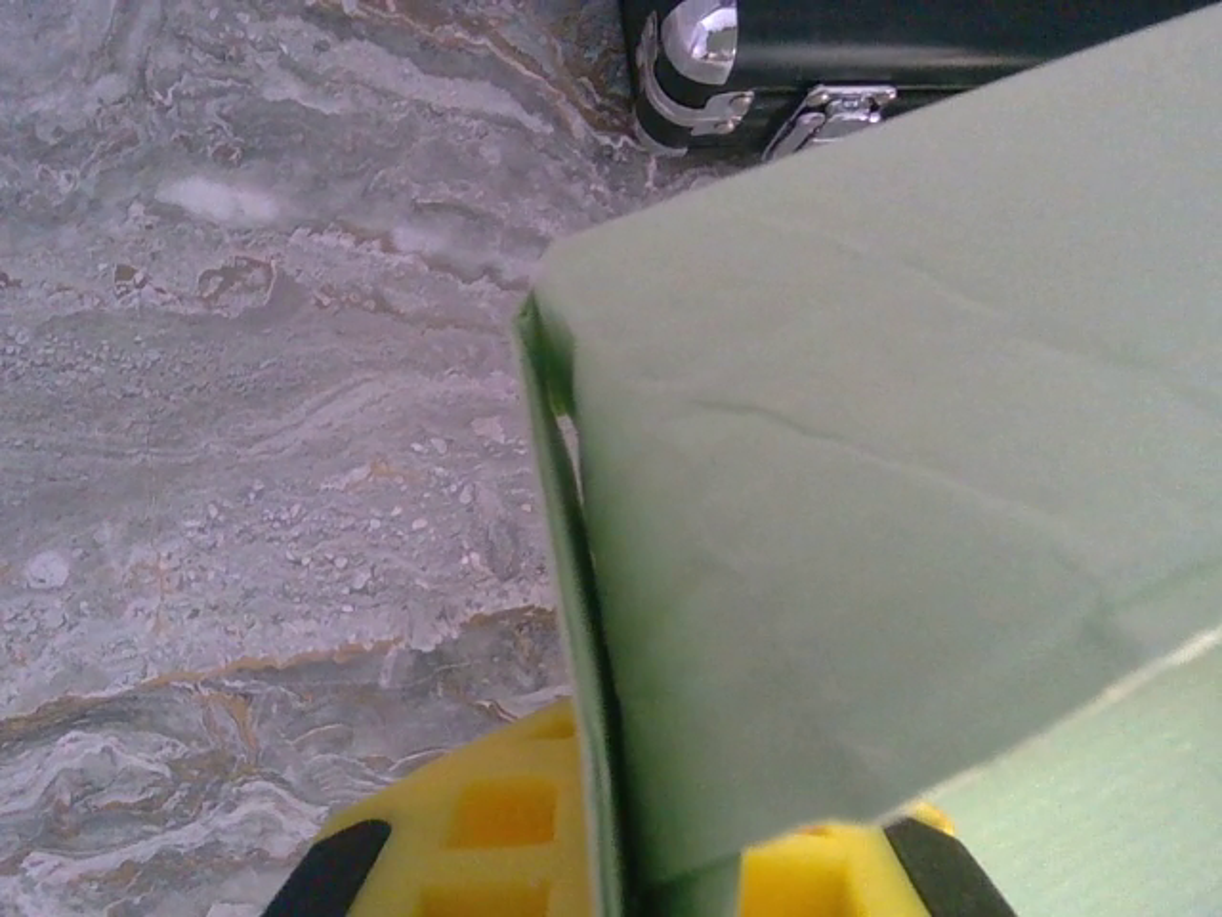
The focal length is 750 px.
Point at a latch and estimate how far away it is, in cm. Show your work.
Position in the image: (833, 113)
Edges: (782, 126), (895, 91)
Span in pixels = sqrt((895 - 782)^2 + (126 - 91)^2) = 118 px
Real span: about 3.1 cm
Depth = focal length * real span / span in pixels = 750 * 3.1 / 118 = 19.7 cm
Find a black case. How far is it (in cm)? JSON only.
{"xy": [774, 77], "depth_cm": 19.3}
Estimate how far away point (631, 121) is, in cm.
24.3
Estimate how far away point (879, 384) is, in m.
0.074
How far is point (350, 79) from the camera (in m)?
0.229
